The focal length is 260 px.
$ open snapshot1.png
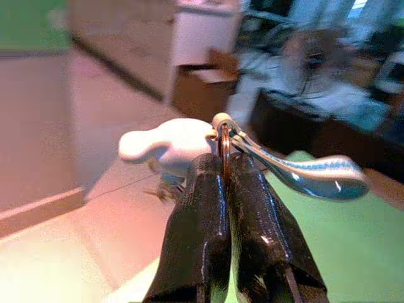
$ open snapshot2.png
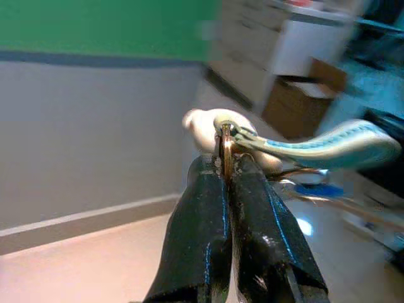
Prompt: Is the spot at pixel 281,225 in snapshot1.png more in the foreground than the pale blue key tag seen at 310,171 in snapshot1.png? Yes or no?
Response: Yes

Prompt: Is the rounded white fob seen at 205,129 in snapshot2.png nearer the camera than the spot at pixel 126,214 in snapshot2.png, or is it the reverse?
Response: The rounded white fob seen at 205,129 in snapshot2.png

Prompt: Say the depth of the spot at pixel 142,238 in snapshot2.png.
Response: 88.1 cm

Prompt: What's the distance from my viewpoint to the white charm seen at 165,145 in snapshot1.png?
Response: 11.0 cm

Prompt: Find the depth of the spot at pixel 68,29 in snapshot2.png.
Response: 48.8 cm

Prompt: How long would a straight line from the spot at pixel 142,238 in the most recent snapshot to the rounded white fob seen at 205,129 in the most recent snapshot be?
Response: 87.2 cm

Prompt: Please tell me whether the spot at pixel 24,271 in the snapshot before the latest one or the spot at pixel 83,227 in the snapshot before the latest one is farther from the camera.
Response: The spot at pixel 83,227 in the snapshot before the latest one

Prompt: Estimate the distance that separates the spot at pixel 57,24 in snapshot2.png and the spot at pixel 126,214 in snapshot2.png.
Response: 60.1 cm

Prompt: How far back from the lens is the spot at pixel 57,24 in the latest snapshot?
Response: 47.7 cm

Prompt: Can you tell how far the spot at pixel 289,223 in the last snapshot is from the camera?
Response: 6.1 cm

